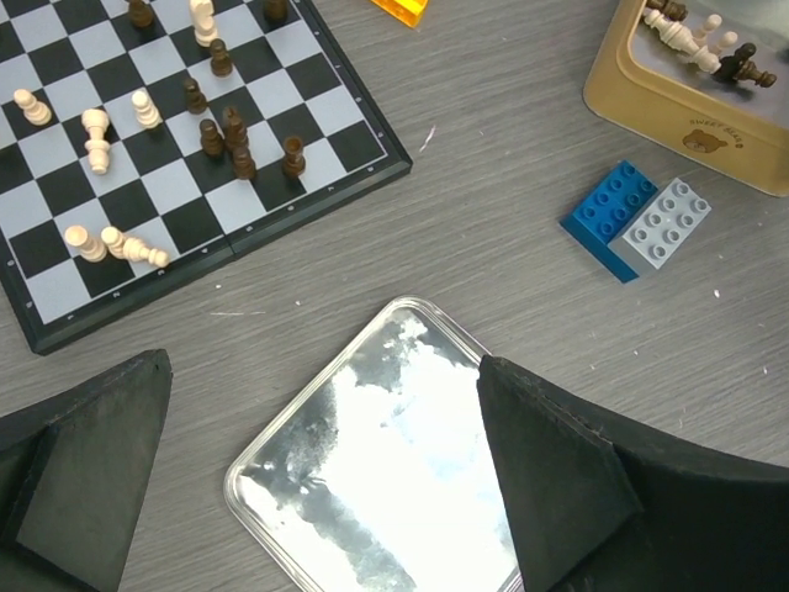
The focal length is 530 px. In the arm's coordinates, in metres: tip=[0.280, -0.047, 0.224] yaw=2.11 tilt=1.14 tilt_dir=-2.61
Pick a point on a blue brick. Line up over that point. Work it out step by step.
Blue brick: at (624, 191)
Where the gripper would land: (313, 409)
Error right in the picture ≈ 0.222 m
Error up in the picture ≈ 0.154 m
Picture right, in the arm's axes = (cos(yaw), sin(yaw)) = (cos(2.11), sin(2.11)) = (-0.513, 0.858)
Picture up, in the arm's axes = (-sin(yaw), cos(yaw)) = (-0.858, -0.513)
Move = error right × picture right + error up × picture up = 0.222 × (-0.513, 0.858) + 0.154 × (-0.858, -0.513) = (-0.246, 0.111) m
New position = tip + move = (0.280, -0.047) + (-0.246, 0.111) = (0.034, 0.064) m
Distance to move = √((-0.246)² + 0.111²) = 0.270 m
Already lined up (within 0.02 m)? 0.270 ≥ 0.02, so no
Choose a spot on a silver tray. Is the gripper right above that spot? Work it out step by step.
Silver tray: at (363, 484)
Where the gripper would land: (313, 409)
Error right in the picture ≈ 0.033 m
Error up in the picture ≈ -0.046 m
Picture right, in the arm's axes = (cos(yaw), sin(yaw)) = (cos(2.11), sin(2.11)) = (-0.513, 0.858)
Picture up, in the arm's axes = (-sin(yaw), cos(yaw)) = (-0.858, -0.513)
Move = error right × picture right + error up × picture up = 0.033 × (-0.513, 0.858) + (-0.046) × (-0.858, -0.513) = (0.023, 0.052) m
New position = tip + move = (0.280, -0.047) + (0.023, 0.052) = (0.303, 0.005) m
Distance to move = √(0.023² + 0.052²) = 0.057 m
Lined up (within 0.02 m)? 0.057 ≥ 0.02, so no
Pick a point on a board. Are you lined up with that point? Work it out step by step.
Board: at (61, 48)
Where the gripper would land: (313, 409)
Error right in the picture ≈ -0.186 m
Error up in the picture ≈ 0.254 m
Picture right, in the arm's axes = (cos(yaw), sin(yaw)) = (cos(2.11), sin(2.11)) = (-0.513, 0.858)
Picture up, in the arm's axes = (-sin(yaw), cos(yaw)) = (-0.858, -0.513)
Move = error right × picture right + error up × picture up = -0.186 × (-0.513, 0.858) + 0.254 × (-0.858, -0.513) = (-0.123, -0.290) m
New position = tip + move = (0.280, -0.047) + (-0.123, -0.290) = (0.157, -0.337) m
Distance to move = √((-0.123)² + (-0.290)²) = 0.315 m
Lined up (within 0.02 m)? 0.315 ≥ 0.02, so no
